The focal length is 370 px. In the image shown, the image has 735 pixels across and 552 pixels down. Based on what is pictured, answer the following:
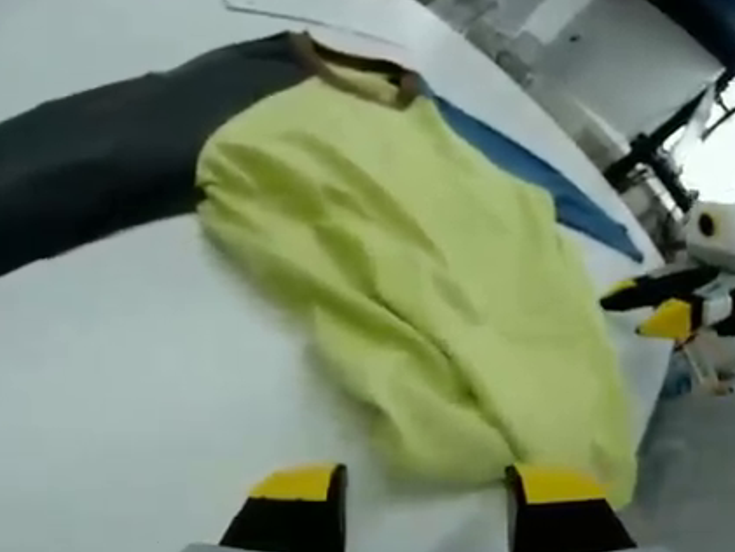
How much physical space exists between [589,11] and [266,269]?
5.452 m

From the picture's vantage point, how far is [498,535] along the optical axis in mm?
127

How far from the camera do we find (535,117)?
2.092ft

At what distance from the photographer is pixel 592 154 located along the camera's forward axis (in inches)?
72.05

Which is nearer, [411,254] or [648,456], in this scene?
[411,254]

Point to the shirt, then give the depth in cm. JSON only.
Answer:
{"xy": [411, 276], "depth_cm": 17.1}

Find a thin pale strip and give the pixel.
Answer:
(259, 9)

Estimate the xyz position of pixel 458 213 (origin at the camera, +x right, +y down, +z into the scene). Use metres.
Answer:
(0.062, -0.043, 0.248)

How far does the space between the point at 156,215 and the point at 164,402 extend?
0.277 ft

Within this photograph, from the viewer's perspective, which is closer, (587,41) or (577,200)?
(577,200)

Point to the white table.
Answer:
[61,407]

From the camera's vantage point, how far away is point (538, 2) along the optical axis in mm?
2896

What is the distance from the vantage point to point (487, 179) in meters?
0.306

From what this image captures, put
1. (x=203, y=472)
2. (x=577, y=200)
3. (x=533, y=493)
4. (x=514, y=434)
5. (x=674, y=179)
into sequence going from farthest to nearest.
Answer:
(x=674, y=179) → (x=577, y=200) → (x=514, y=434) → (x=203, y=472) → (x=533, y=493)

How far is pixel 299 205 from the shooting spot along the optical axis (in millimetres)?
176

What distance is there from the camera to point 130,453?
9.2 cm

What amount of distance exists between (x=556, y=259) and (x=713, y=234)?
0.169 m

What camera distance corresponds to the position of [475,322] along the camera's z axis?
7.14 inches

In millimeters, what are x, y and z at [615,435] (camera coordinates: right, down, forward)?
(160, 103, 186)

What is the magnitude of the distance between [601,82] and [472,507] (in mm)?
5011
